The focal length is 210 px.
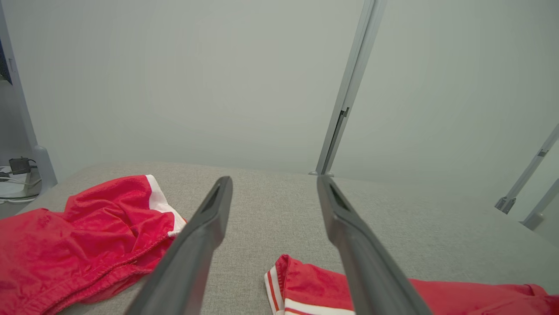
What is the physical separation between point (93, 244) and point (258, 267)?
179mm

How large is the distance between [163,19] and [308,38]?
0.401 meters

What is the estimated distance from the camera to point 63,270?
189 mm

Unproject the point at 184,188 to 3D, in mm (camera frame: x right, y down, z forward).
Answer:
(-169, 37, 384)

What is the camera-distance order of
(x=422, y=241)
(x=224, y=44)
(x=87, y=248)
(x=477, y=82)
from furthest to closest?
(x=477, y=82)
(x=224, y=44)
(x=422, y=241)
(x=87, y=248)

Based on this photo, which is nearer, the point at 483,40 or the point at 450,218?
the point at 450,218

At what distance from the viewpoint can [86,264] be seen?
0.207 meters

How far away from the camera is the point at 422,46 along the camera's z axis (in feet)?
2.221

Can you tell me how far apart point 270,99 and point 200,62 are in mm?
232

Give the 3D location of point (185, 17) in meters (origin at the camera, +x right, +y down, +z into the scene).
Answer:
(-0.250, -0.406, 0.562)

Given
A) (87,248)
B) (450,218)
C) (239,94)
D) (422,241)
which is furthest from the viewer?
(239,94)

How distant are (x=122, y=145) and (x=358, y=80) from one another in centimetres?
81.3

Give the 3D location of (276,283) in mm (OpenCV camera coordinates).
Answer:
(-3, 124, 229)

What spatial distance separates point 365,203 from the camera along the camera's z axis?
0.439m

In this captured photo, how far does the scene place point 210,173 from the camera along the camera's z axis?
45.8 centimetres

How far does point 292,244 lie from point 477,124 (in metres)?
0.983

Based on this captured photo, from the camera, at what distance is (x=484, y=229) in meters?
0.436

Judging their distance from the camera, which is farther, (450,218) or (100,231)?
(450,218)

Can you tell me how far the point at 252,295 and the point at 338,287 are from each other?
9.4cm

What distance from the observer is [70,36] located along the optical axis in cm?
53.9

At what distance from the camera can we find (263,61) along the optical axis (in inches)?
25.16

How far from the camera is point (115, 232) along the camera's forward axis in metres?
0.241

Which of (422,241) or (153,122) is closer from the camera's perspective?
(422,241)
